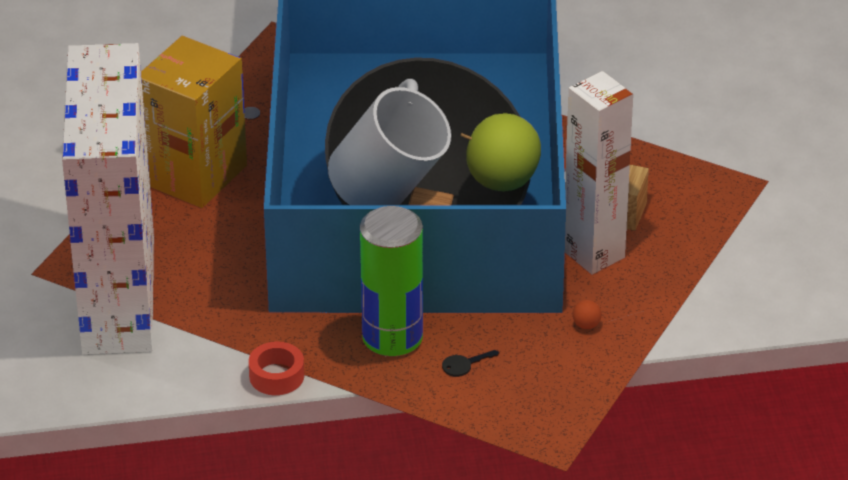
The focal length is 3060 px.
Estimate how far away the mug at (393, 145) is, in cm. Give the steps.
Actual span: about 11.6 cm
Opposite edges: (345, 201), (431, 101)
Span in the image = sqrt((431 - 345)^2 + (201 - 101)^2) = 132 px
Depth = focal length * actual span / span in the image = 3060 * 11.6 / 132 = 268.9 cm
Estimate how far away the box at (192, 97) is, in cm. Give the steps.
Actual span: about 15.5 cm
Opposite edges: (189, 38), (198, 206)
Span in the image = sqrt((198 - 189)^2 + (206 - 38)^2) = 168 px
Depth = focal length * actual span / span in the image = 3060 * 15.5 / 168 = 282.3 cm
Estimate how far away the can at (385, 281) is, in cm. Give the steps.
Actual span: about 5.2 cm
Opposite edges: (361, 281), (422, 281)
Span in the image = 422 - 361 = 61 px
Depth = focal length * actual span / span in the image = 3060 * 5.2 / 61 = 260.9 cm
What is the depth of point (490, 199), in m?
2.785
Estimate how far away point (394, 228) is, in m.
2.586
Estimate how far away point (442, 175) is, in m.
2.806
